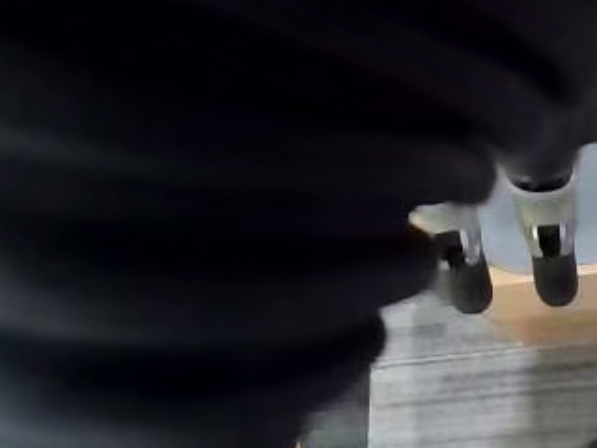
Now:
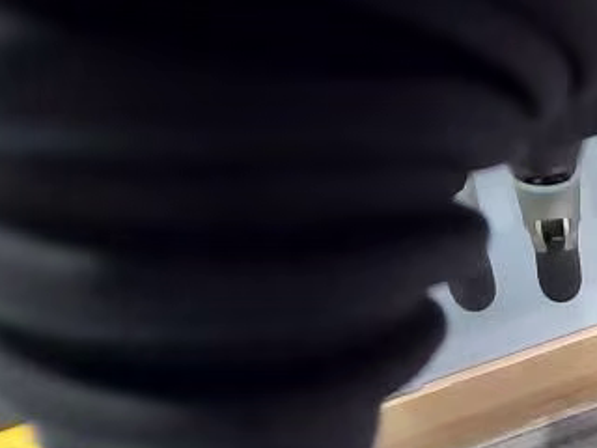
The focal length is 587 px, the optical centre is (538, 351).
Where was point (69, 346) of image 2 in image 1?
on the gripper
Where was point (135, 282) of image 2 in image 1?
on the gripper
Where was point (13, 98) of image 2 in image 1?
on the gripper
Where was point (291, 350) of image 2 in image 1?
on the gripper
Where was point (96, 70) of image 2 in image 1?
on the gripper
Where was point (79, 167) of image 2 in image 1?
on the gripper
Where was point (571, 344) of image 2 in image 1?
out of view
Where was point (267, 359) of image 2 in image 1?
on the gripper
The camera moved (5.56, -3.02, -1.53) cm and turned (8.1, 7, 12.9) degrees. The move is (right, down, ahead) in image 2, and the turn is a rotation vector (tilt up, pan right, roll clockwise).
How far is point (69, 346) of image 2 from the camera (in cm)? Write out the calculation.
Match in image 1: it moves with the camera, so can't triangulate
Depth ~ 5.6 cm
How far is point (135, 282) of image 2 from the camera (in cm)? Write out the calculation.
Match in image 1: it moves with the camera, so can't triangulate
Depth ~ 5.3 cm
